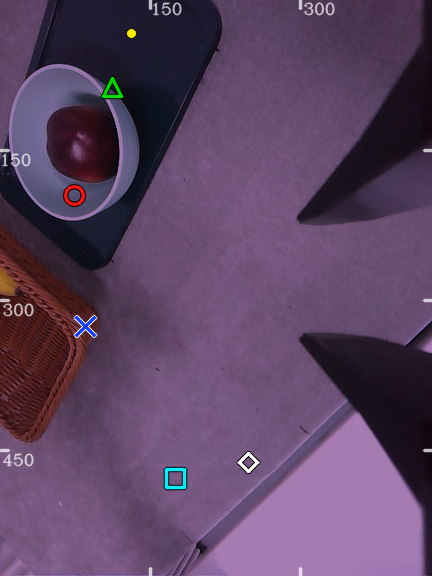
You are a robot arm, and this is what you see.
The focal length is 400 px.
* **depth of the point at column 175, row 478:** 45.5 cm
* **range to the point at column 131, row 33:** 33.8 cm
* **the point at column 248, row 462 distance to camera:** 40.5 cm
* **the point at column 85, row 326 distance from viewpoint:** 40.8 cm
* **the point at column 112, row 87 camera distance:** 36.0 cm
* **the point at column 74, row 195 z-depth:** 37.1 cm
